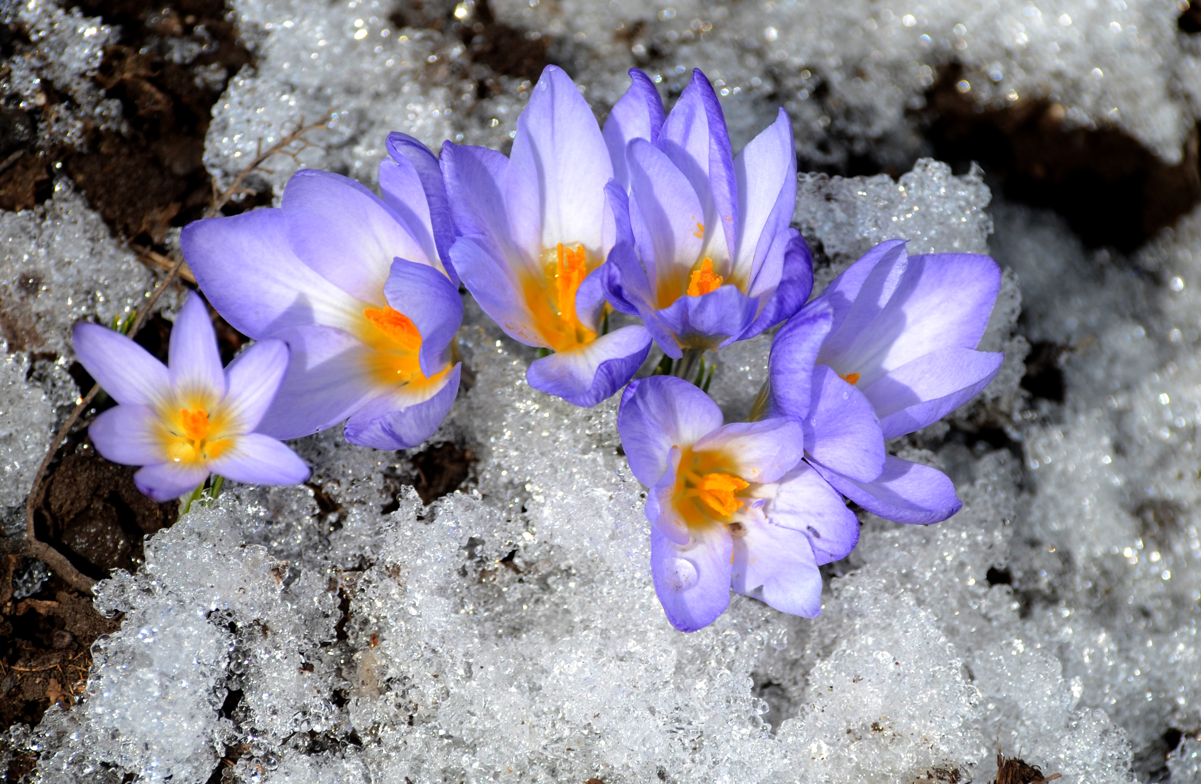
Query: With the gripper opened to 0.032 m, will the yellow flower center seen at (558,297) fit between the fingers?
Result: Yes
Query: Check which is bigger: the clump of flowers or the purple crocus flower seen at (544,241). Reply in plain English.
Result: The clump of flowers, I'd say.
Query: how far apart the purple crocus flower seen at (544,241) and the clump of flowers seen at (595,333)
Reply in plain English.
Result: roughly 0.019 m
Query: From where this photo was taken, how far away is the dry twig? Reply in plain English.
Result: Around 0.209 m.
